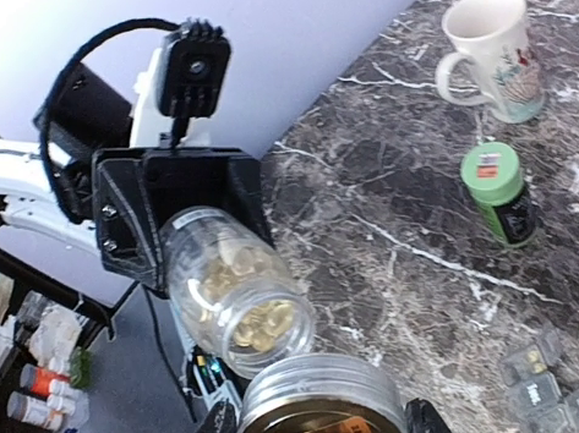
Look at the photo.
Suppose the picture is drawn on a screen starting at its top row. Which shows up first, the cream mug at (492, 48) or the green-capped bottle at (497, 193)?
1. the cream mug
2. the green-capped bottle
1
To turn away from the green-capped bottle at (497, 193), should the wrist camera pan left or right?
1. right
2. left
2
